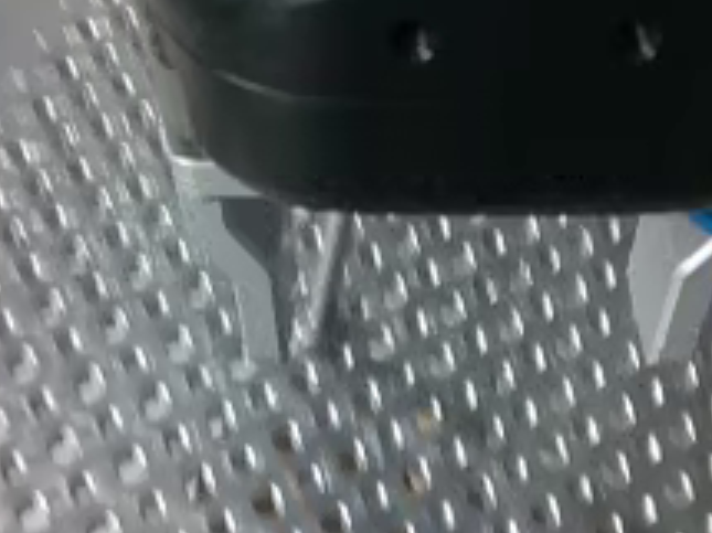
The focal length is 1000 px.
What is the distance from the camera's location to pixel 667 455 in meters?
0.31

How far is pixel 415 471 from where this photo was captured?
0.982 feet

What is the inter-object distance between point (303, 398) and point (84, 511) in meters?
0.07

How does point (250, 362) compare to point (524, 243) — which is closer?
point (250, 362)

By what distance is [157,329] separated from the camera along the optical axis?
31.2 cm

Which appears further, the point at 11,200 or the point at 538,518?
the point at 11,200

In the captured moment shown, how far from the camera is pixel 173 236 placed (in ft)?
1.08

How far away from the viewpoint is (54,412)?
0.965ft

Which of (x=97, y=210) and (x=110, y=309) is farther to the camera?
(x=97, y=210)

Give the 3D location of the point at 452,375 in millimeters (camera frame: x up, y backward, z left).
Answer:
(-35, -317, -30)

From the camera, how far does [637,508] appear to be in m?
0.30

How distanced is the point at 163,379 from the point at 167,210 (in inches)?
2.42

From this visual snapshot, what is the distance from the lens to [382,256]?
1.107ft

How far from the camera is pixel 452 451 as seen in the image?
1.000 ft

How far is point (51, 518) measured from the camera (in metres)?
0.28

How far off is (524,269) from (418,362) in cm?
5.4

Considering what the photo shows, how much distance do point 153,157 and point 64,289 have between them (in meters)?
0.06

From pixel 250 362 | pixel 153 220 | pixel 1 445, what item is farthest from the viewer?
pixel 153 220

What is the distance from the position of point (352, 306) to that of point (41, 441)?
103 millimetres

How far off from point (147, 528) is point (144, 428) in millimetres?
30

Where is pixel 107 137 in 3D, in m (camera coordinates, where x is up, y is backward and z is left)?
(0.044, -0.348, 0.084)

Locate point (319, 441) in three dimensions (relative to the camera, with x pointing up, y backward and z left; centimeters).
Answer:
(-5.2, -29.9, 1.1)

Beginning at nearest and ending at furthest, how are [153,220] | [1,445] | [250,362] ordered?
[1,445] → [250,362] → [153,220]
